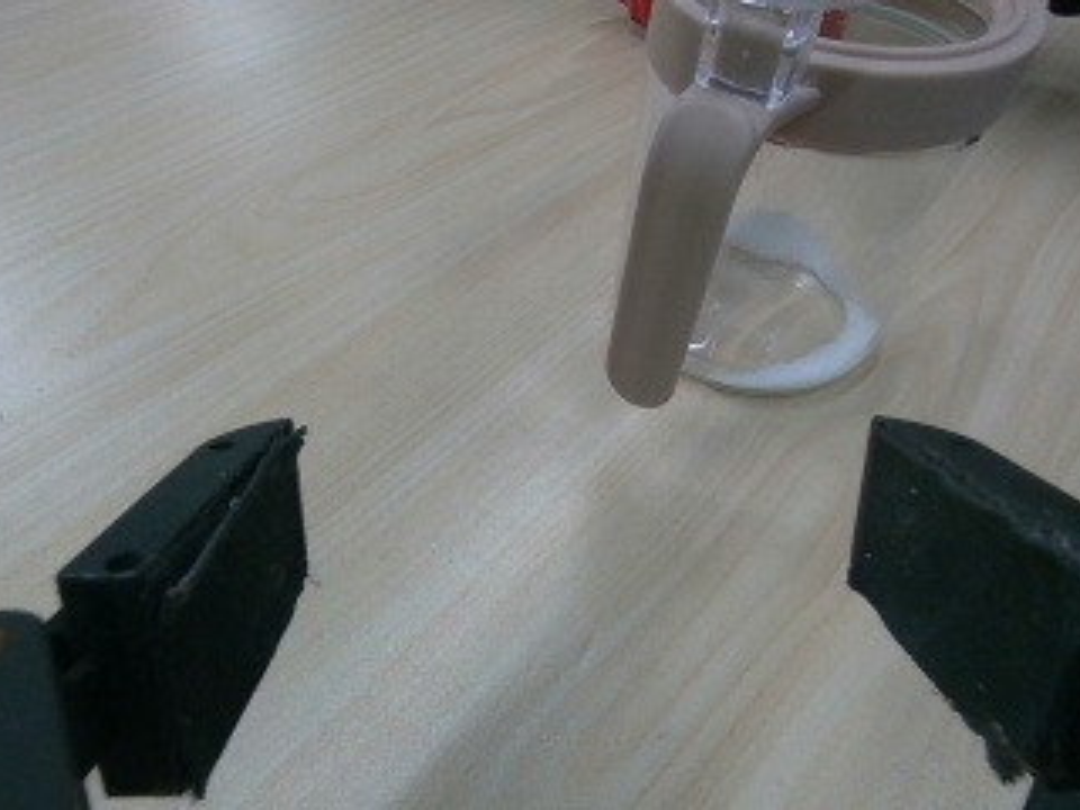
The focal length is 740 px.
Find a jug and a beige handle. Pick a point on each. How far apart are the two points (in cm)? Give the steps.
Jug: pixel (869, 86), depth ~ 13.4 cm
Beige handle: pixel (713, 126), depth ~ 12.9 cm
Offset in the image plane ~ 3.2 cm
Depth offset = 13.4 - 12.9 = 0.5 cm
Total distance = sqrt(offset in the image plane**2 + depth offset**2) = sqrt(3.2**2 + 0.5**2) = 3.2 cm
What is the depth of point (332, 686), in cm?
15.1
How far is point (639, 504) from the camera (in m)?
0.182
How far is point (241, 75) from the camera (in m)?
0.315
